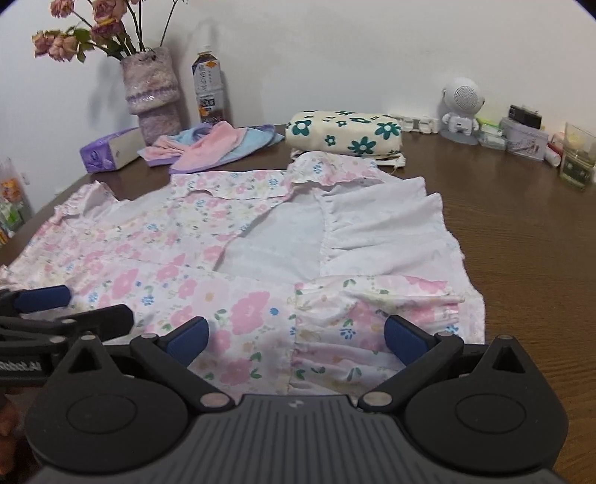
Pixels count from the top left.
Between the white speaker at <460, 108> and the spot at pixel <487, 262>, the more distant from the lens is the white speaker at <460, 108>.
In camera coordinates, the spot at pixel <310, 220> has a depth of 24.4 cm.
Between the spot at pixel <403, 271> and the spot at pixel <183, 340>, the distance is 14.1 cm.
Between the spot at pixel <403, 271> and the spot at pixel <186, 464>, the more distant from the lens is the spot at pixel <403, 271>.
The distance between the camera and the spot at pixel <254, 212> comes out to 25.9 cm.
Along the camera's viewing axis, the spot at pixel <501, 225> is 22.5 cm out.
